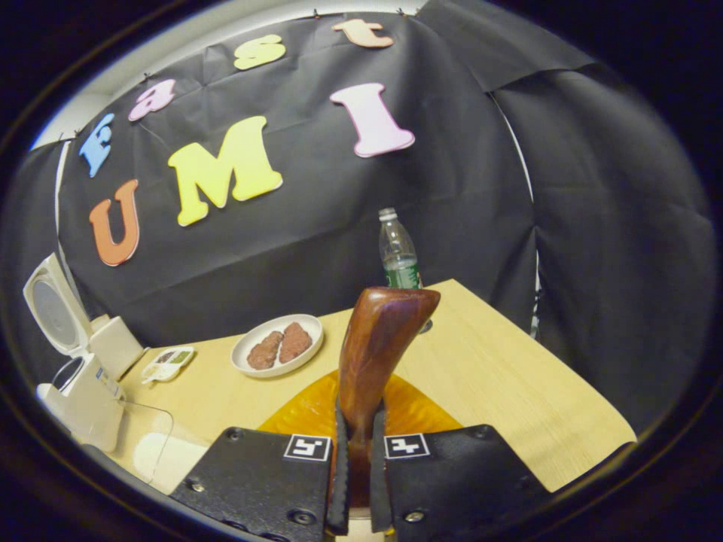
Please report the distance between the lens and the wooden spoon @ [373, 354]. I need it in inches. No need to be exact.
3 inches, roughly.

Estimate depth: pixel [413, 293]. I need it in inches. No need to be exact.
Pixel [413, 293] sits about 3 inches away.

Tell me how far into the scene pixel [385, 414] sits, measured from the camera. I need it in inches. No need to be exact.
Pixel [385, 414] sits about 3 inches away.

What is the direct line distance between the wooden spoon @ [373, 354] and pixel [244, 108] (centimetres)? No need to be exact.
They're about 85 centimetres apart.

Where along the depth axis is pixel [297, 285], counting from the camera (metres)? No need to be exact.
Around 0.66 metres.

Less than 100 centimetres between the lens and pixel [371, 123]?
Yes

